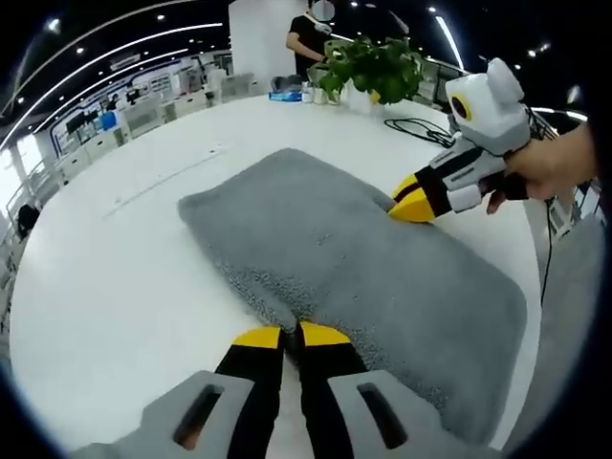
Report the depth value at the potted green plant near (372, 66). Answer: 0.415 meters
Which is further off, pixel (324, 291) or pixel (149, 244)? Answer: Pixel (149, 244)
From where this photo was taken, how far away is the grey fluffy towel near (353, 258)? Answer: 0.148 meters
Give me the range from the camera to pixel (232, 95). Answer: 2.095 meters
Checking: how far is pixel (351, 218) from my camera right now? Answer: 0.177 meters
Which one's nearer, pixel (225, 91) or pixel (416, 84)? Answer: Pixel (416, 84)
